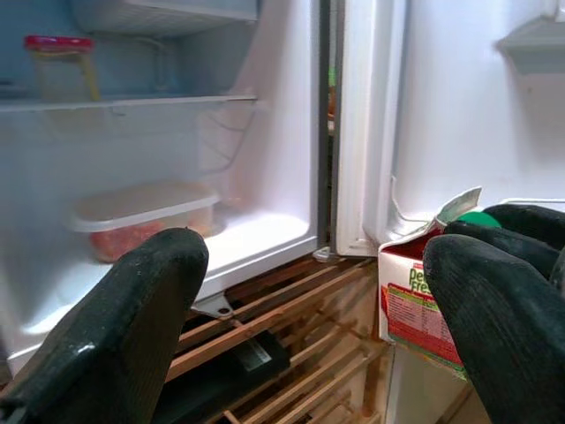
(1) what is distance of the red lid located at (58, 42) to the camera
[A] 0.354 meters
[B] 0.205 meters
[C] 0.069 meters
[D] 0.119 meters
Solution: A
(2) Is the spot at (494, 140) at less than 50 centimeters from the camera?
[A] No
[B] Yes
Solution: B
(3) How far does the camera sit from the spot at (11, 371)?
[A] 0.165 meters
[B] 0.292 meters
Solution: B
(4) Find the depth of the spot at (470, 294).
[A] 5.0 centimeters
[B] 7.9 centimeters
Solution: B
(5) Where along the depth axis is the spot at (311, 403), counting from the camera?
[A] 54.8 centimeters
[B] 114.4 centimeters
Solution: A
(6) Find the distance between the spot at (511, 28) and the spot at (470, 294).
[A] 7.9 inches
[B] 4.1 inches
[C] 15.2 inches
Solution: C
